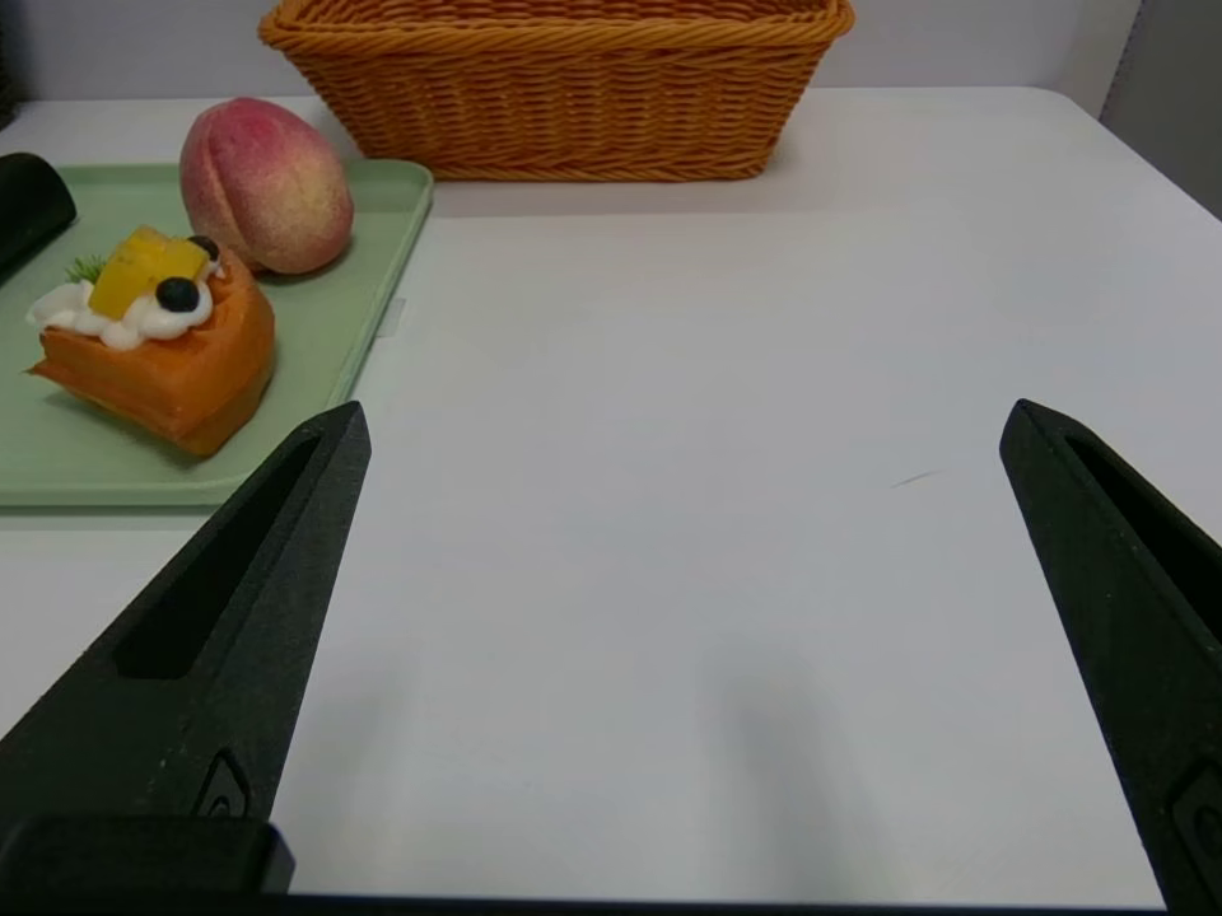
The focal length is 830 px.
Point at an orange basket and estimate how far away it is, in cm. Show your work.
Location: (505, 90)
Opposite edges: (315, 90), (802, 90)
Size in the image = 802 − 315 = 487 px
Actual size ≈ 24.7 cm
Depth = focal length × actual size ÷ size in the image = 830 × 24.7 ÷ 487 = 42.1 cm
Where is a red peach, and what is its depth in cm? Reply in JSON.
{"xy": [262, 173], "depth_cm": 33.8}
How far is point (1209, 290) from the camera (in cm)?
36.4
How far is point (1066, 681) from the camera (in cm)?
21.5
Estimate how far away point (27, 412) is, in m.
0.309
